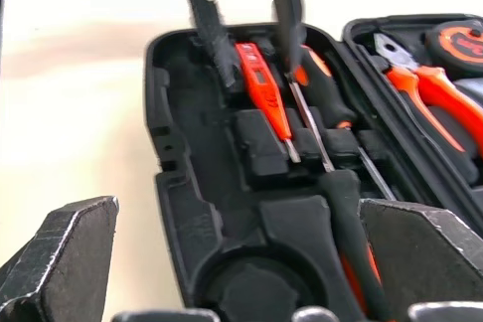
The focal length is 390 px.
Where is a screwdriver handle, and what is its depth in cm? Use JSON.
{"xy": [322, 94], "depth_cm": 24.8}
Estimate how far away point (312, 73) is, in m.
0.257
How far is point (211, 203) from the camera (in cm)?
20.7
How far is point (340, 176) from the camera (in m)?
0.206
